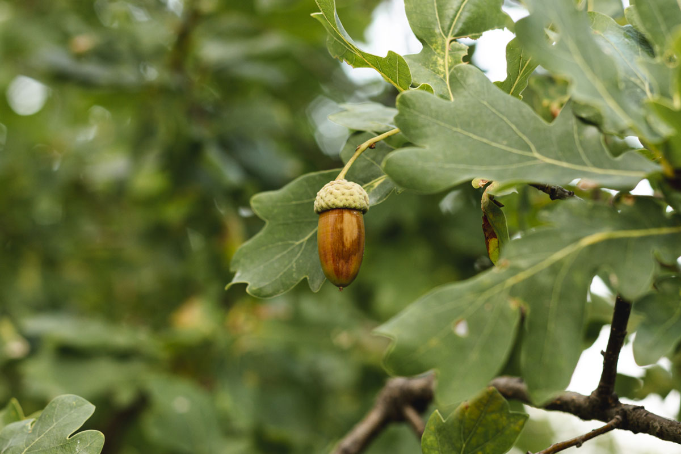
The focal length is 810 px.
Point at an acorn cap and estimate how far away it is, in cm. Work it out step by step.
Location: (341, 197)
Edge pixels: (314, 198), (368, 196)
Apparent span = sqrt((368 - 314)**2 + (198 - 196)**2) = 54 px
Physical span ~ 1.6 cm
Distance from the camera = focal length * physical span / apparent span = 810 * 1.6 / 54 = 24.0 cm
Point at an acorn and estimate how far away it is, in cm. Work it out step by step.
Location: (340, 229)
Edge pixels: (340, 289), (341, 179)
Apparent span = sqrt((341 - 340)**2 + (289 - 179)**2) = 110 px
Physical span ~ 3.3 cm
Distance from the camera = focal length * physical span / apparent span = 810 * 3.3 / 110 = 24.3 cm
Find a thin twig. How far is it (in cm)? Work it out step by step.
Location: (613, 352)
Edge pixels: (603, 403), (621, 297)
Apparent span = sqrt((621 - 603)**2 + (403 - 297)**2) = 108 px
Physical span ~ 3.1 cm
Distance from the camera = focal length * physical span / apparent span = 810 * 3.1 / 108 = 23.2 cm
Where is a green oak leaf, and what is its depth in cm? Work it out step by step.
Location: (497, 142)
Edge pixels: (398, 126), (657, 167)
Apparent span = sqrt((657 - 398)**2 + (167 - 126)**2) = 262 px
Physical span ~ 6.6 cm
Distance from the camera = focal length * physical span / apparent span = 810 * 6.6 / 262 = 20.4 cm
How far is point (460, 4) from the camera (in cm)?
24.3
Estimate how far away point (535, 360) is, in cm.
19.4
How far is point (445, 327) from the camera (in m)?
0.191
